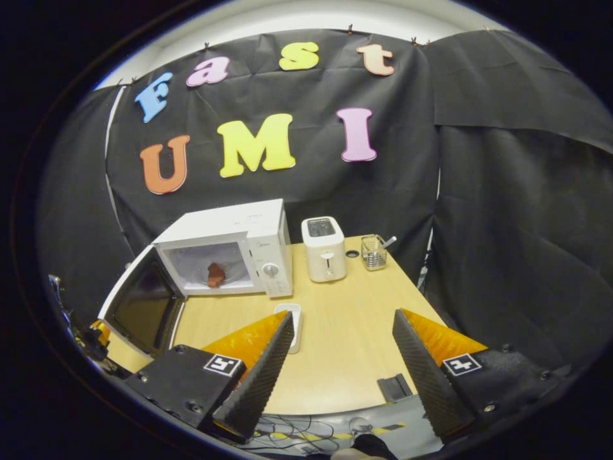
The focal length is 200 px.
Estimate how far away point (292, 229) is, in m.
1.008
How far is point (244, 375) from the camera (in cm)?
6.2
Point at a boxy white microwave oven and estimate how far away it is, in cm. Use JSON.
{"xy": [233, 237], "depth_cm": 49.4}
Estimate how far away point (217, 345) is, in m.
0.081
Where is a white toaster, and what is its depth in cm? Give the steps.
Pixel: (324, 240)
Edges: (306, 251), (344, 245)
Size in pixels = √((344 - 306)² + (251 - 245)²) = 38 px
Actual size ≈ 12.0 cm
Distance = focal length × actual size / size in pixels = 200 × 12.0 / 38 = 63.2 cm
